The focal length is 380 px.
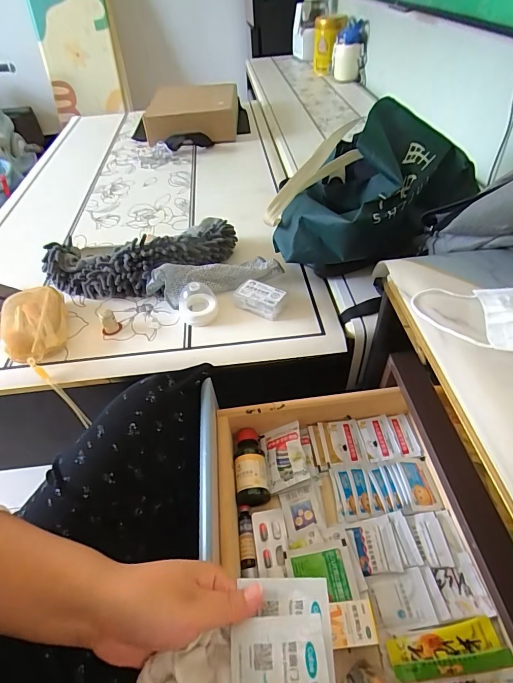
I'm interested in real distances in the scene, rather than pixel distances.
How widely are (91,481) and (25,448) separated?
0.293 m

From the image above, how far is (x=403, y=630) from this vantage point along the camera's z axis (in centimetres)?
38.6

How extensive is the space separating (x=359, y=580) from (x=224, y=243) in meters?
0.529

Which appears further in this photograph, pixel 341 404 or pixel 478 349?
pixel 341 404

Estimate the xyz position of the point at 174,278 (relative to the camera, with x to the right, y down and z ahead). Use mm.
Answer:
(-130, -100, 601)

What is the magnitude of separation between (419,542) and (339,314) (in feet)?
1.050

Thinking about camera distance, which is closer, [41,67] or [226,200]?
[226,200]

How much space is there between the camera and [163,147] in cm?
108.2

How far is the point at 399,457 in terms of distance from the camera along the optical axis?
1.666ft

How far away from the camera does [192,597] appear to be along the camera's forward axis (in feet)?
0.833

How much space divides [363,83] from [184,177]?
3.511ft

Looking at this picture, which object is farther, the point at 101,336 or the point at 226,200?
the point at 226,200

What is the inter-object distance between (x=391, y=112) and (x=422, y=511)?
551 millimetres

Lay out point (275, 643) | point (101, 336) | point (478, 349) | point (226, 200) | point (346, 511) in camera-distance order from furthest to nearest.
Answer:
point (226, 200)
point (101, 336)
point (346, 511)
point (478, 349)
point (275, 643)

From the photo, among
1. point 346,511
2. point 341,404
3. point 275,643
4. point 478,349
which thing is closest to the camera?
point 275,643

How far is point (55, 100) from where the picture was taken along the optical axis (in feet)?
6.761

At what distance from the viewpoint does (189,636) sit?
0.806 ft

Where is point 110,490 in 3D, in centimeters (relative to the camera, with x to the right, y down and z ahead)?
(-16.3, 16.7, 42.1)

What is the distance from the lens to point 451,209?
439mm

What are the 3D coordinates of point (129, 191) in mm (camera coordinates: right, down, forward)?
(-320, -381, 951)

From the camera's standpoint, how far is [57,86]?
2043 millimetres

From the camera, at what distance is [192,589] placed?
0.258 meters

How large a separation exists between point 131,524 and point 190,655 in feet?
0.667
